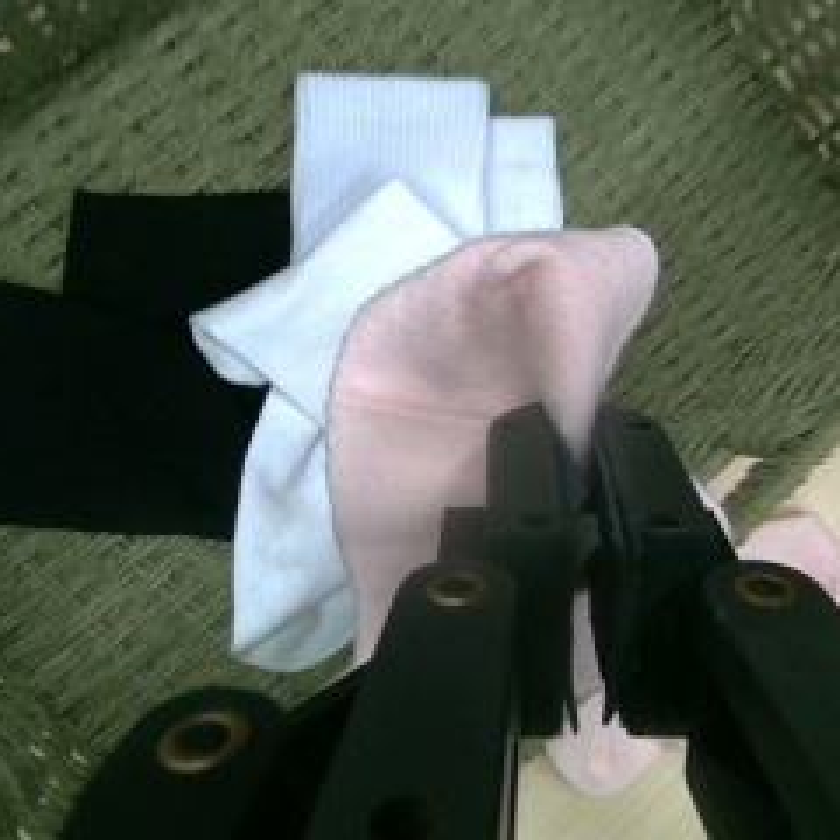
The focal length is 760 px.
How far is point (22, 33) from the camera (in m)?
0.240
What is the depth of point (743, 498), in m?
0.205
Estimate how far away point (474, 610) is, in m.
0.068
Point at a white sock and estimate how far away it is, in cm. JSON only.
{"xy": [386, 127], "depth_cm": 27.3}
